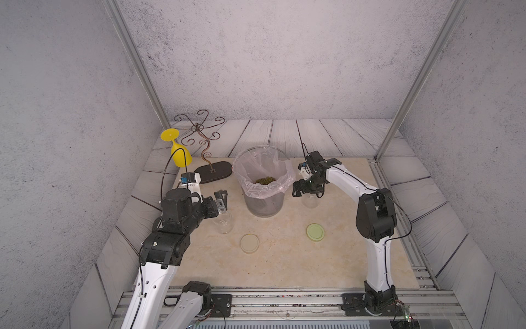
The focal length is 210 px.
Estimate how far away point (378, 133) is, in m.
1.154
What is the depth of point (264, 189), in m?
0.757
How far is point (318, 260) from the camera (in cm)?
85.4
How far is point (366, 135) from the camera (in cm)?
115.7
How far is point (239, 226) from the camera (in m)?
0.956
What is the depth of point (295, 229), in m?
0.942
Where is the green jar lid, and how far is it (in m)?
(314, 231), 0.926 m
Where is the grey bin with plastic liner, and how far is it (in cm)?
(252, 163), 93.2 cm
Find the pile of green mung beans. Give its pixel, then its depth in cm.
(268, 179), 102.8 cm
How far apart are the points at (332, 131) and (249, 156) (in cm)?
52.1
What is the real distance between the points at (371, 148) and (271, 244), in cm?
82.4
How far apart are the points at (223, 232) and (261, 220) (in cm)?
18.2
